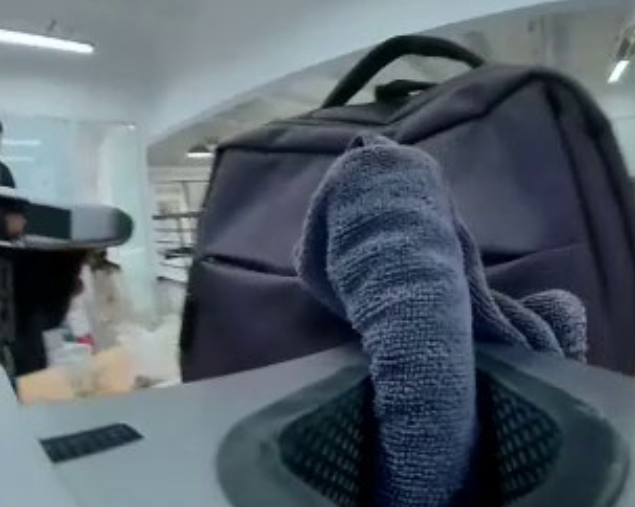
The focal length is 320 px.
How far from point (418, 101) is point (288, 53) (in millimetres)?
2968

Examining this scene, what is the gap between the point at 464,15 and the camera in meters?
1.56

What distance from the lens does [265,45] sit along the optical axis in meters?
2.78

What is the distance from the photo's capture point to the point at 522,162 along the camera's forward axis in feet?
0.40

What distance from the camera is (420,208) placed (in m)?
0.09

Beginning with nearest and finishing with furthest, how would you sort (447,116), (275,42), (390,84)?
(447,116), (390,84), (275,42)

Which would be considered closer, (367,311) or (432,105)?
(367,311)

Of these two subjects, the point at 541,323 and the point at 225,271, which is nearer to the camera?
the point at 541,323

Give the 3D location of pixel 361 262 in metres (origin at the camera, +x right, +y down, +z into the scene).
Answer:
(0.012, 0.003, 0.092)

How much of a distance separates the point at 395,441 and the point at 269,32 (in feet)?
11.21

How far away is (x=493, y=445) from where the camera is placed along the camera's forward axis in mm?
79

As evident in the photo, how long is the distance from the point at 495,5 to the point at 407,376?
2.33m

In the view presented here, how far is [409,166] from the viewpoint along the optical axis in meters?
0.09

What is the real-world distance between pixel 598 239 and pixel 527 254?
0.03m

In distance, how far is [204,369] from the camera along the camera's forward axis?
0.21 m

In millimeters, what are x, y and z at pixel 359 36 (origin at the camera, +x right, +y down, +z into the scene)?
(230, -1671, 2122)

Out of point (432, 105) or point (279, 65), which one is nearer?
point (432, 105)

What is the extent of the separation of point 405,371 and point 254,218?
0.17m

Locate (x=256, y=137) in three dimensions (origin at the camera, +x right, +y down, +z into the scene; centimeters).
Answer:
(-5.3, -9.3, 25.9)

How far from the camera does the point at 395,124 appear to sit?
214 millimetres

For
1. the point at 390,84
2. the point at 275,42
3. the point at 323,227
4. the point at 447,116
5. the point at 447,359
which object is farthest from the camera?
the point at 275,42

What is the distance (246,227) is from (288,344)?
0.326 feet

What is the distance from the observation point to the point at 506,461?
0.237 ft
